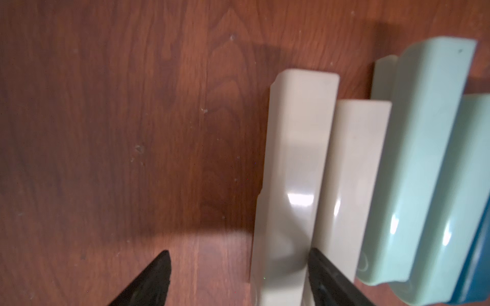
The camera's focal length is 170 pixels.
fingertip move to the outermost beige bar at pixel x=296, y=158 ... right 25 millimetres, then up 50 millimetres, then forward 8 millimetres
